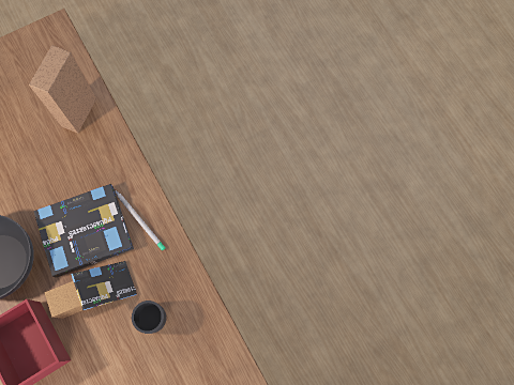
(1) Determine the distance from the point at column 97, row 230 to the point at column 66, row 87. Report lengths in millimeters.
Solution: 256 millimeters
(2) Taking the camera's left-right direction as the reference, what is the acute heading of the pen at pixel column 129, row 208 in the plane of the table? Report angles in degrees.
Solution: 49 deg
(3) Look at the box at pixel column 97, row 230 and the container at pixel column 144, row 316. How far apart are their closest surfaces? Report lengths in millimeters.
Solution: 101 millimeters
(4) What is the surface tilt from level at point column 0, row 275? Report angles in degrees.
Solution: 0 deg
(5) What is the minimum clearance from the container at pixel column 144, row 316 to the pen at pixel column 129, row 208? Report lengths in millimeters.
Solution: 94 millimeters
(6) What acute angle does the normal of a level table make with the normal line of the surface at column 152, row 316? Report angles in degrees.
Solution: 0 deg
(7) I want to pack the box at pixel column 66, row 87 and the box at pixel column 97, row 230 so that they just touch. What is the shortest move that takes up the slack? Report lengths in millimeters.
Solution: 128 millimeters
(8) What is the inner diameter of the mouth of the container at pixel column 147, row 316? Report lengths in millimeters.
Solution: 46 millimeters
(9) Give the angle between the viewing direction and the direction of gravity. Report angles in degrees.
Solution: 16 deg
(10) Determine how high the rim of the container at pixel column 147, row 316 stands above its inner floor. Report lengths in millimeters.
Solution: 44 millimeters
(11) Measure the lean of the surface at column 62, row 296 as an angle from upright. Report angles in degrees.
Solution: 90 deg
